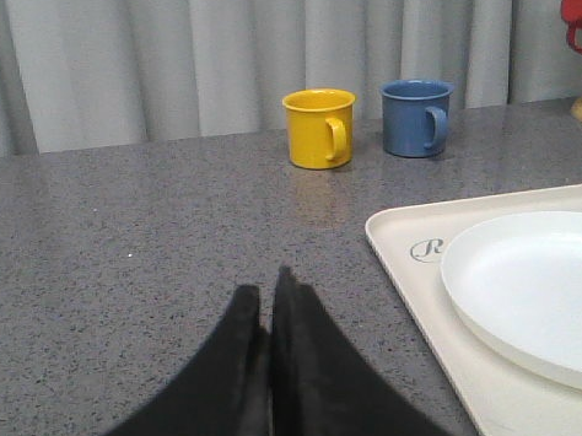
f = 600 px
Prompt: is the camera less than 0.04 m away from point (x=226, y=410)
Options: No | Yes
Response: No

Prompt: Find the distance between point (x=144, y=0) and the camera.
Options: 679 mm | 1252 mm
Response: 679 mm

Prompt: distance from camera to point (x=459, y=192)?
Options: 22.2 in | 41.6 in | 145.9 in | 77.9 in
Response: 22.2 in

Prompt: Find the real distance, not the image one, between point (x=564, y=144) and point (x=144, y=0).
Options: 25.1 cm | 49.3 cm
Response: 49.3 cm

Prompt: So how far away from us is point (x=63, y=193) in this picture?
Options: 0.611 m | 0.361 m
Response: 0.611 m

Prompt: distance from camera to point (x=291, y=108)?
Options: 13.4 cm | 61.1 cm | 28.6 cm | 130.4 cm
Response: 61.1 cm

